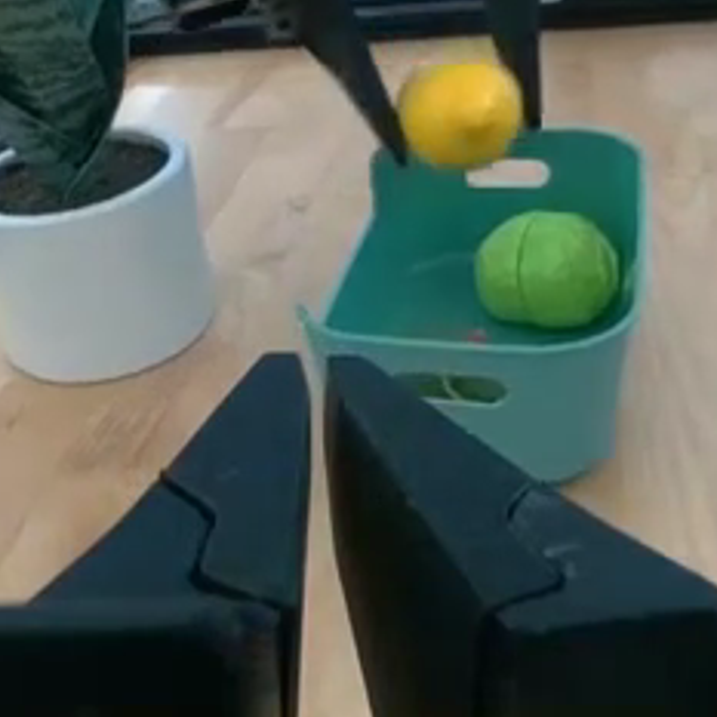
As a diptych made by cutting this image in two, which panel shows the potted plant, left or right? left
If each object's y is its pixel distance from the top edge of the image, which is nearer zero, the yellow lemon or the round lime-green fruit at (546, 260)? the yellow lemon
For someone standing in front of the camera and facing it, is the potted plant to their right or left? right
